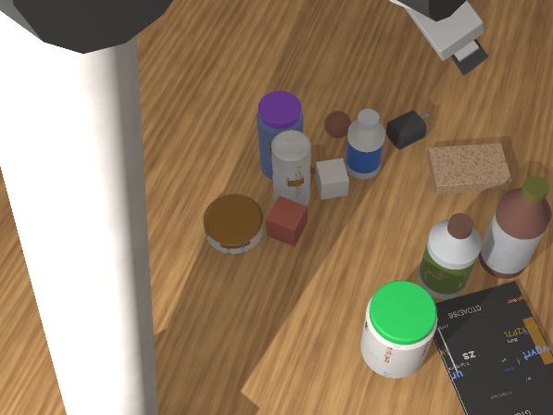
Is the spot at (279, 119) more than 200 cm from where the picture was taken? no
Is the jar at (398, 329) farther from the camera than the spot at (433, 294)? no
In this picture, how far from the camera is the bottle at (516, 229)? approximately 92.8 cm
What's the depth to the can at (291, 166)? approximately 99.7 cm
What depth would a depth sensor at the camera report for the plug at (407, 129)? approximately 112.9 cm
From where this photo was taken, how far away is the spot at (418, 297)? approximately 88.7 cm
